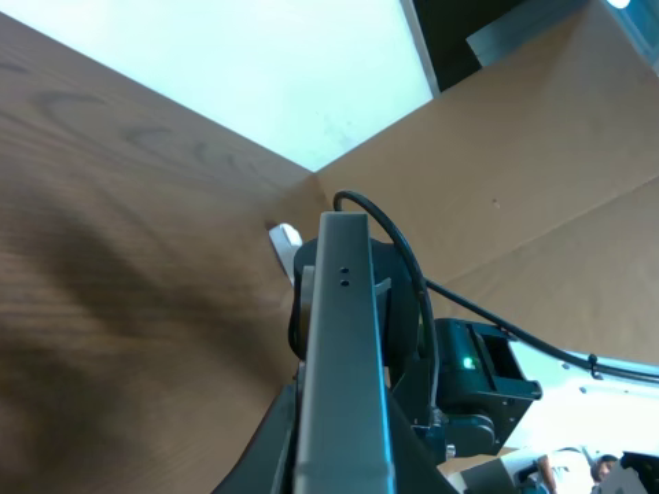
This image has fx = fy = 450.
In terms of depth, which comes first from the camera: the spot at [94, 243] or the spot at [639, 21]?
[A] the spot at [94, 243] [B] the spot at [639, 21]
Answer:
A
When you look at this picture and think about how far things are from the camera, which would you say is nearer, the spot at [323, 21] or the spot at [142, 253]?
[A] the spot at [323, 21] [B] the spot at [142, 253]
Answer:
B
From where this photo was taken, how far away is the spot at [110, 325]?
[A] 371 mm [B] 84 mm [C] 177 mm
Answer:
A
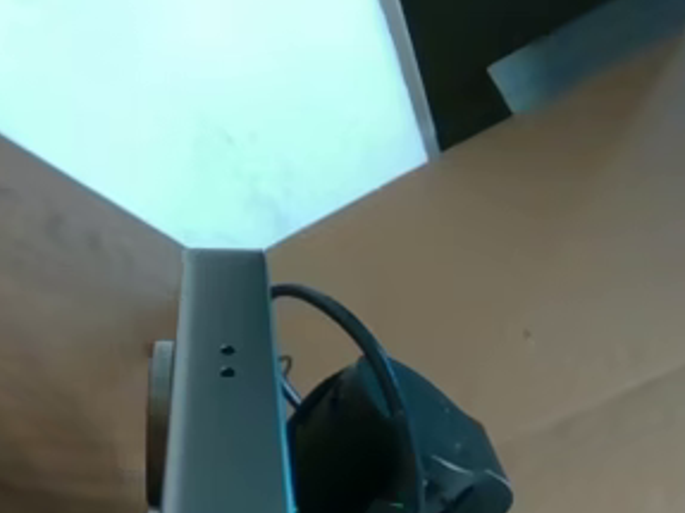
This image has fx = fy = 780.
In terms of depth, which comes first from the camera: the spot at [566, 227] or the spot at [139, 63]?
[A] the spot at [139, 63] [B] the spot at [566, 227]
Answer:
A
From where this photo was taken, how far away is the spot at [652, 91]?
[A] 542 mm [B] 1116 mm
Answer:
B
